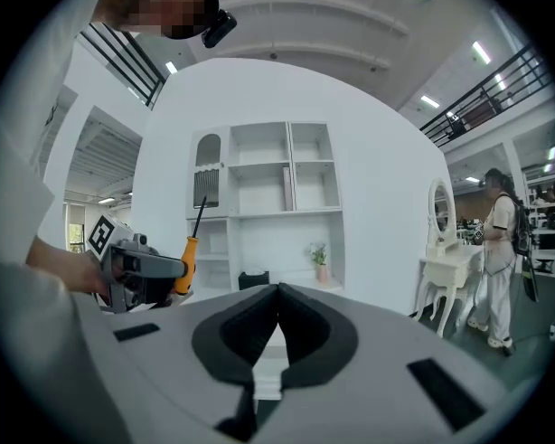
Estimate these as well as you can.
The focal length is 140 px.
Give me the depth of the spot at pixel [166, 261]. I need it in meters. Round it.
About 0.17 m
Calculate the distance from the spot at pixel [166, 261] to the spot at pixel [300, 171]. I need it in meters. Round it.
About 0.94 m
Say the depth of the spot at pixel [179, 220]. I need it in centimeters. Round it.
About 101 cm
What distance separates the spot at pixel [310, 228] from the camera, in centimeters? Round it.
About 101 cm
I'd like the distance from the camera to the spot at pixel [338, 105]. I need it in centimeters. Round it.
About 102 cm
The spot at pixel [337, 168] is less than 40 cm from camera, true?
Nope
